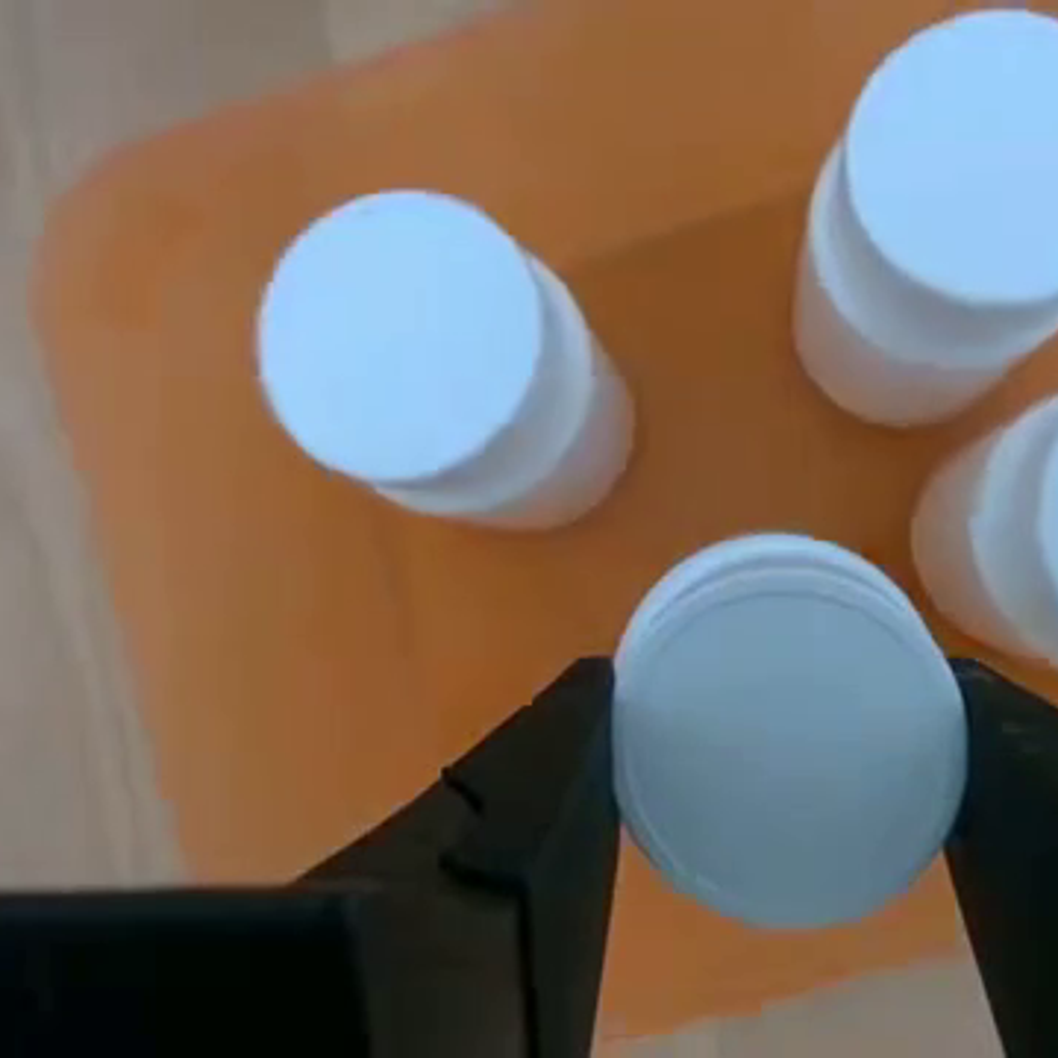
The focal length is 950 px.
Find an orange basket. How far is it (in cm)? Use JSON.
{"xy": [174, 265], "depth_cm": 20.0}
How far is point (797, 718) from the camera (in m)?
0.09
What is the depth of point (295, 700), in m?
0.19
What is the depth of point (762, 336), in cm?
19.0
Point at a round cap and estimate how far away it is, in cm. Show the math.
Pixel: (668, 771)
Edges: (790, 536), (790, 927)
Apparent size = 927 - 536 = 391 px
Actual size ≈ 3.6 cm
Distance = focal length · actual size / apparent size = 950 · 3.6 / 391 = 8.7 cm
